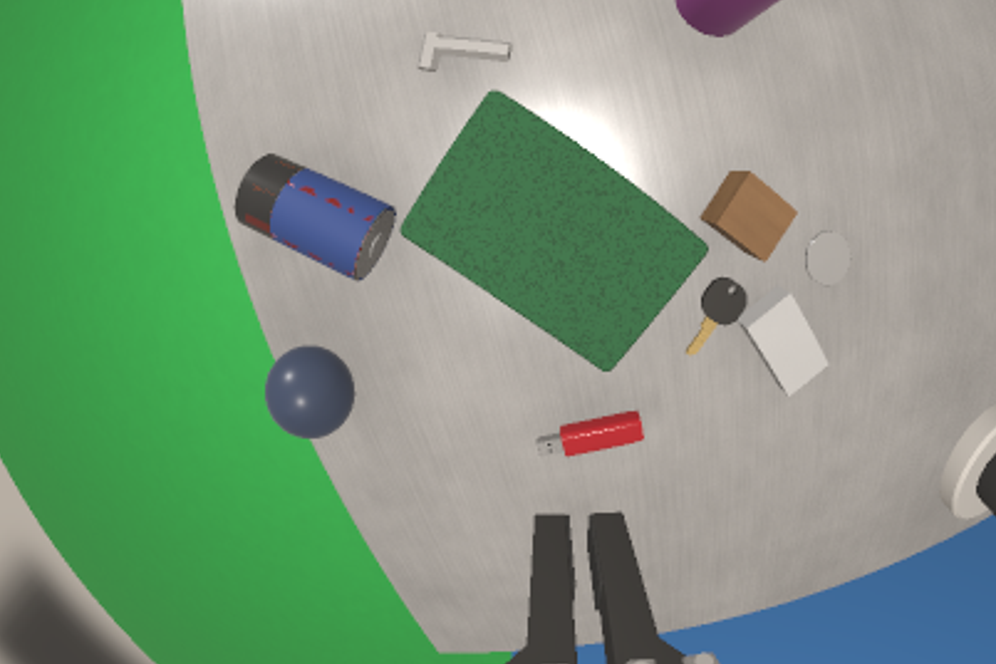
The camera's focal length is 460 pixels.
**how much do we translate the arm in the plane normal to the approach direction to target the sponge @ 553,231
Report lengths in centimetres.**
0.8 centimeters left, 8.7 centimeters up

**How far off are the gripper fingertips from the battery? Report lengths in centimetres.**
14.5 centimeters

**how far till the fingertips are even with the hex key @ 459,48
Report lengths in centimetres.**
7.1 centimeters

